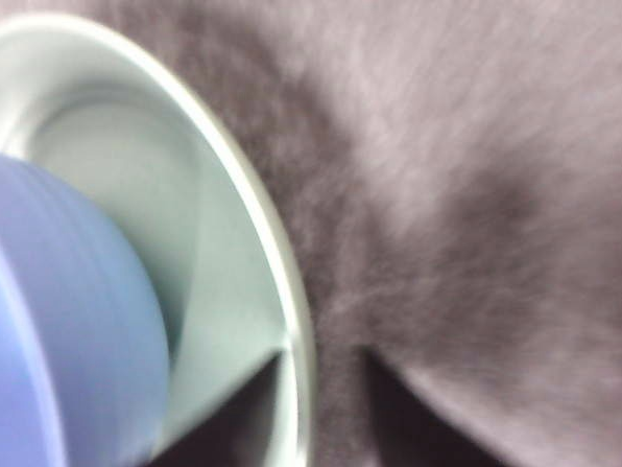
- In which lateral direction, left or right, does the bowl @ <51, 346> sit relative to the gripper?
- It's left for the bowl @ <51, 346>.
